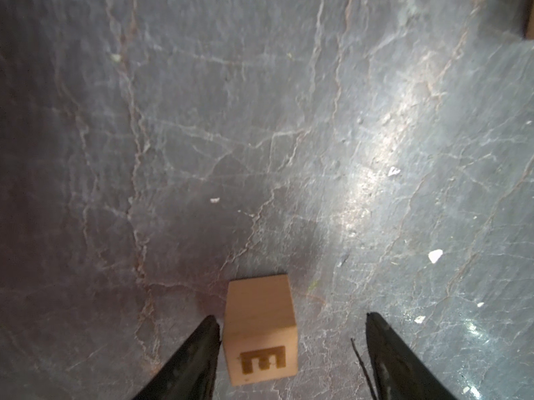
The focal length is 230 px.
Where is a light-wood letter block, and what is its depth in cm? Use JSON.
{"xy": [260, 328], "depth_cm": 9.0}
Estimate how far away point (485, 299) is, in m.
0.15
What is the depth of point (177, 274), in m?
0.11
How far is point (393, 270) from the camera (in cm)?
12.7
